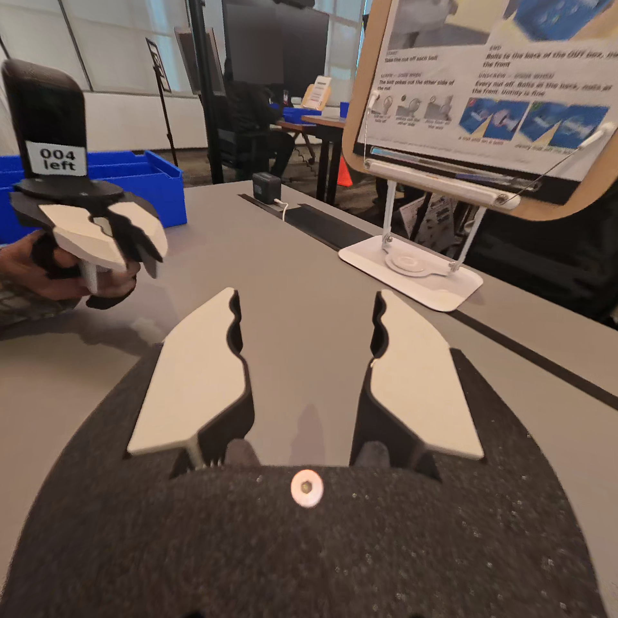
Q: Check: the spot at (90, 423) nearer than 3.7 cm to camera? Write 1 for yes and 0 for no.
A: 0
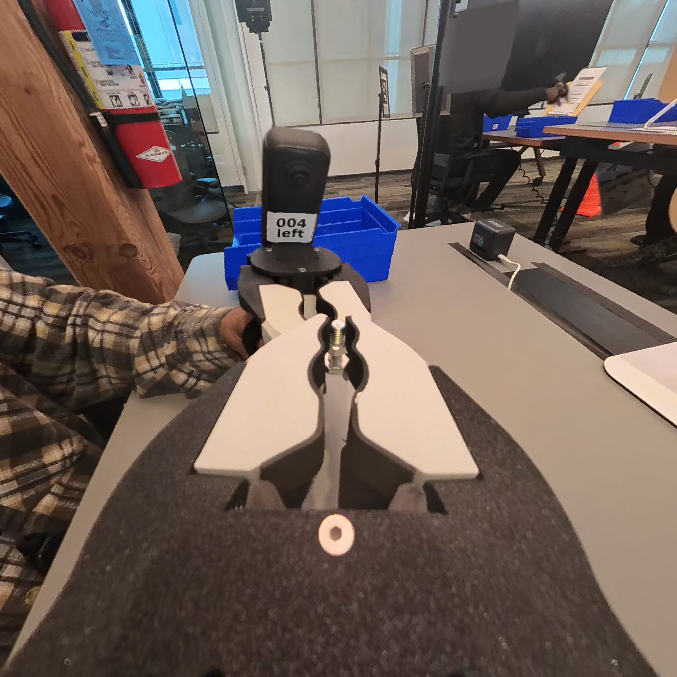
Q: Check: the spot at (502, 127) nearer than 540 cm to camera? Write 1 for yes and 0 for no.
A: 1
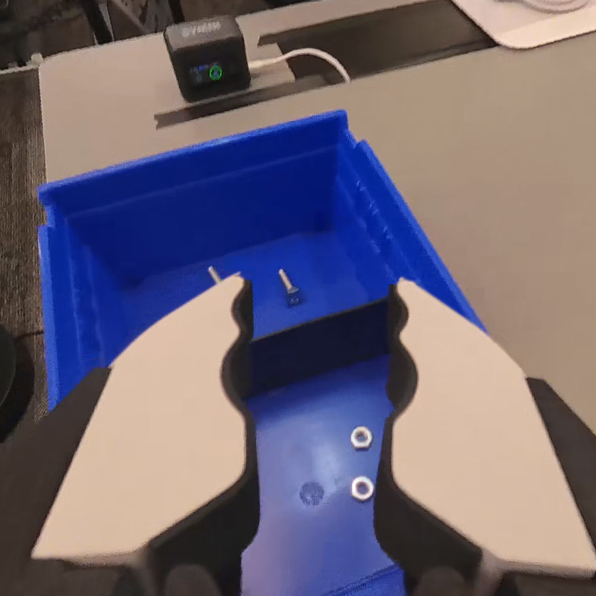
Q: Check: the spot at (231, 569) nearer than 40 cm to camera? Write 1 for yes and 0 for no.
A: 1
